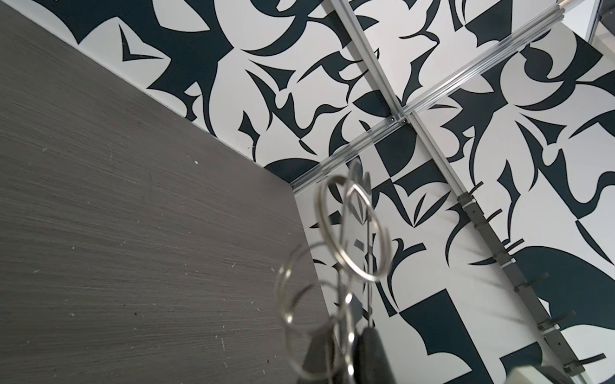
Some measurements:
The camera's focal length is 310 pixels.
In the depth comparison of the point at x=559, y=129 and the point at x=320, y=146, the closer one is the point at x=559, y=129.
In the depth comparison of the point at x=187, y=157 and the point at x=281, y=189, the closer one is the point at x=187, y=157.
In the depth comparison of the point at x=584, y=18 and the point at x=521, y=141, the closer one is the point at x=521, y=141.
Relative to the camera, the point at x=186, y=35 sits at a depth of 60.5 cm.
